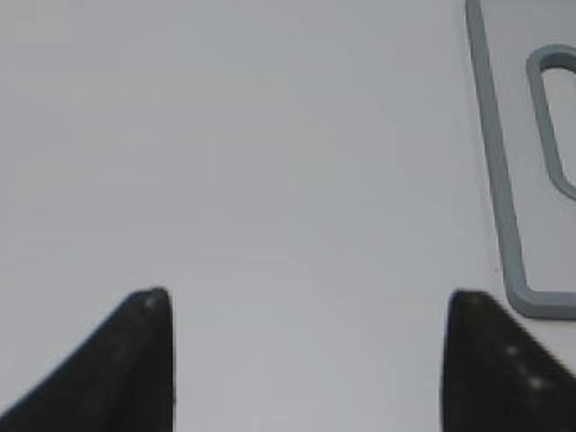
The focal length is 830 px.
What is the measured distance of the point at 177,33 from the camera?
1.651 feet

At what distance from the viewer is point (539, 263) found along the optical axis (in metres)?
0.390

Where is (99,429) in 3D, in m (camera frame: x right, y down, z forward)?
(-0.021, 0.024, 0.097)

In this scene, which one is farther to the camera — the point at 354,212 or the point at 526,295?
the point at 354,212

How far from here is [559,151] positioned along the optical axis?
0.433 metres

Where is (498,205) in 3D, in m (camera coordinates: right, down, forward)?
(0.104, -0.005, 0.410)

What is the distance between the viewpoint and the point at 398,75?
1.554 ft

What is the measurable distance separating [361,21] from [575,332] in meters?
0.226

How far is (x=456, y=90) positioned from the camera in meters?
0.465

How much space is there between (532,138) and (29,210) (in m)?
0.263

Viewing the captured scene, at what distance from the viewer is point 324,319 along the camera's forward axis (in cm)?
38.6

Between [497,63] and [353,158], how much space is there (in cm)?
10.6

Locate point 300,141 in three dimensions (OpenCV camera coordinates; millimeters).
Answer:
(7, -40, 448)

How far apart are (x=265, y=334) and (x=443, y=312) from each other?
0.081m

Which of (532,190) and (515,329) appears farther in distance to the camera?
(532,190)

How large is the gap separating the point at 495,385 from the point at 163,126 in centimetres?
36.9

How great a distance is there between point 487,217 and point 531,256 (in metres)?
0.032

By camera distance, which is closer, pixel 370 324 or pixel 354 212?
pixel 370 324

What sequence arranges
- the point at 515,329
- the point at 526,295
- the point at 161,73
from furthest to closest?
the point at 161,73 → the point at 526,295 → the point at 515,329

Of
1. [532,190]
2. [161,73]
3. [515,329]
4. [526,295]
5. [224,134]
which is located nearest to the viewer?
[515,329]

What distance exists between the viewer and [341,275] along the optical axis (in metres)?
0.398

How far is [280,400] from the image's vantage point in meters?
0.364

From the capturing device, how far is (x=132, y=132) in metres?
0.457
